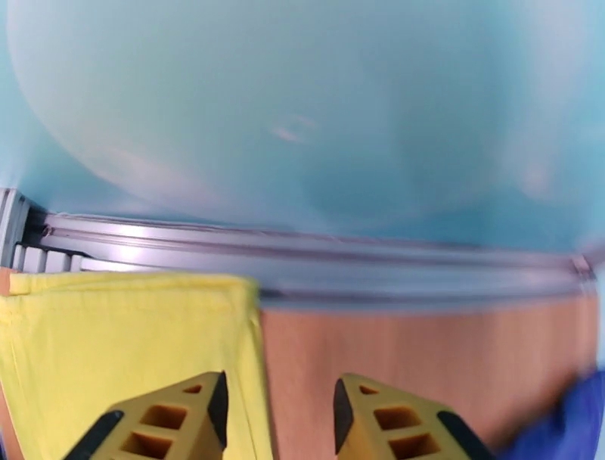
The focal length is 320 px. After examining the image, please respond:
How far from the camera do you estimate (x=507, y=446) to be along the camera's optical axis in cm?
18.5

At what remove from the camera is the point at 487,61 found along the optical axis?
3.36 inches

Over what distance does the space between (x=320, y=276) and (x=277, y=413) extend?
0.384ft

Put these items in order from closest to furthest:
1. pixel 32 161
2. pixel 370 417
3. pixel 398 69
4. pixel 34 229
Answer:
1. pixel 370 417
2. pixel 398 69
3. pixel 32 161
4. pixel 34 229

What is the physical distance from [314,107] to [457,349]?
0.685ft

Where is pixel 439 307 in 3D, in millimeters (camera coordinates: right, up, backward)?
(121, -58, -221)

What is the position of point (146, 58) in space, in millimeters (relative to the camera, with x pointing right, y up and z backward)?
(-53, 66, -99)

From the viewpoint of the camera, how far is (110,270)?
0.657ft

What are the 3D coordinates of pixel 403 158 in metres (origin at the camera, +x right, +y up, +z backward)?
(0.063, 0.039, -0.157)

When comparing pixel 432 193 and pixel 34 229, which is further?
pixel 34 229

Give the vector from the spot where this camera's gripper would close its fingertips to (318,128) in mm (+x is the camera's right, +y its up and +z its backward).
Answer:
(13, 96, -50)

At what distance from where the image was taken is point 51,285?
0.607 ft

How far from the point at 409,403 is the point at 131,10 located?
144 mm

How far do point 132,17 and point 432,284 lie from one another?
0.954 ft

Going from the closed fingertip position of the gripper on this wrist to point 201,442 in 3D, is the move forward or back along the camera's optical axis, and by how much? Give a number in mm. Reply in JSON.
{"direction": "back", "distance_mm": 31}

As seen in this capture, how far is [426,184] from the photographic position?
0.18m

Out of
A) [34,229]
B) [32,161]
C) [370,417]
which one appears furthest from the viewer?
[34,229]

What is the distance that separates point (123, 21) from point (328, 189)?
15.0 cm

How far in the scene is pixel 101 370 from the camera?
0.18 m

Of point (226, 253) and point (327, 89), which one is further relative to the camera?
point (226, 253)

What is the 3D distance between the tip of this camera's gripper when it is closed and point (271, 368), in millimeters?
115

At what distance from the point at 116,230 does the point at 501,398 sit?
0.38 metres

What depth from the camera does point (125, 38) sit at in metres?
0.09

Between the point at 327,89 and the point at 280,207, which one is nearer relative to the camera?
the point at 327,89

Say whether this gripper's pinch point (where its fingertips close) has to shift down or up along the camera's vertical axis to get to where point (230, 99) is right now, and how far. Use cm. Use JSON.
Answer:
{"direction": "up", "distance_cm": 10.4}

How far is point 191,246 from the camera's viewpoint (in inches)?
10.36

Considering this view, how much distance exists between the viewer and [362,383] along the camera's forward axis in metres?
0.08
